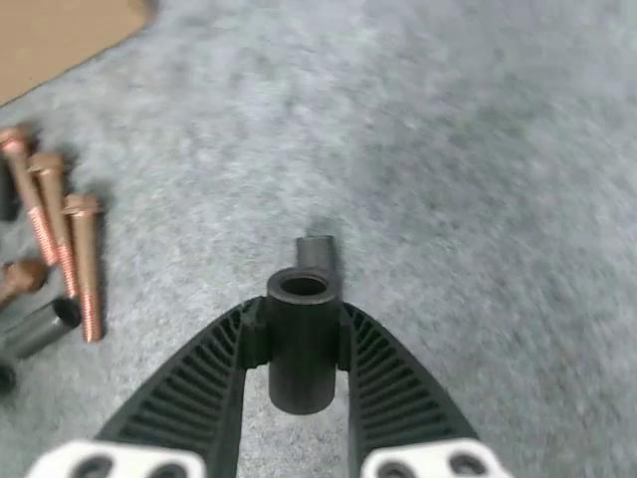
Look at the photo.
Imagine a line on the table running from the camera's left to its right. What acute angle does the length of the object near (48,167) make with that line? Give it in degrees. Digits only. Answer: 85
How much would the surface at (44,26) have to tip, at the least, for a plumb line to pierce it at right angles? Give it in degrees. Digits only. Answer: 89
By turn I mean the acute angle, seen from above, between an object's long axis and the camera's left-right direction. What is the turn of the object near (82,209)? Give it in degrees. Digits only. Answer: 90
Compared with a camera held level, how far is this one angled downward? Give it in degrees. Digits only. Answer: 78
